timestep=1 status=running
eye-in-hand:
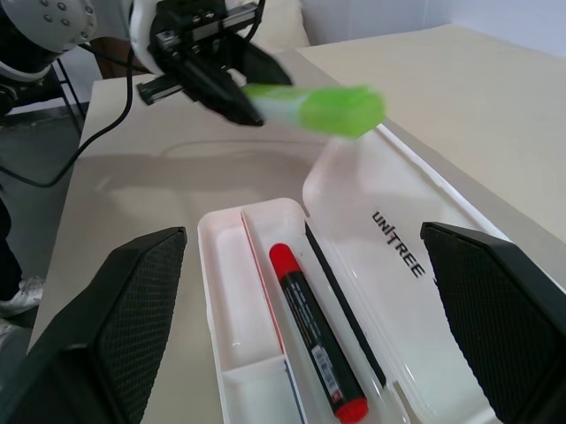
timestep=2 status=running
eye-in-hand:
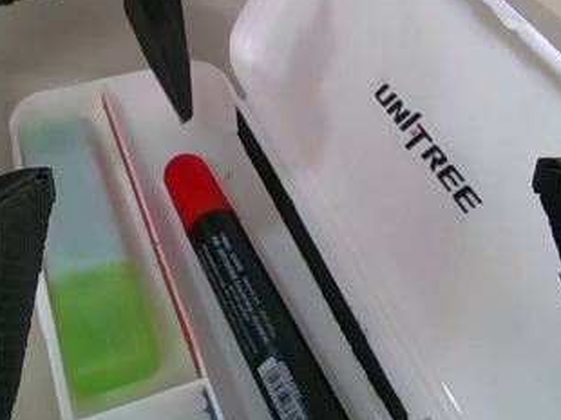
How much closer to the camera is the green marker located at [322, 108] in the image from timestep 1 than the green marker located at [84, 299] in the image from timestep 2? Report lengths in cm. 4.4
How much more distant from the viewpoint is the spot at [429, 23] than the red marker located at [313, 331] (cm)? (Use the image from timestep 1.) 61.5
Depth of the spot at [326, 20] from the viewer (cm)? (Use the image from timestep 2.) 24.1
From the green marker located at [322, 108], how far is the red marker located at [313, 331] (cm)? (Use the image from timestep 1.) 12.4
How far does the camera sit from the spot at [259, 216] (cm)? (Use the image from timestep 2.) 25.3
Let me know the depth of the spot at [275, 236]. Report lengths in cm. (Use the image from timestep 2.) 24.7
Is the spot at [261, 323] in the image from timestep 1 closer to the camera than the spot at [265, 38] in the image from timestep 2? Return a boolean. True
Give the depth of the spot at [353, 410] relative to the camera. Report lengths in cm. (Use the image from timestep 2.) 21.0
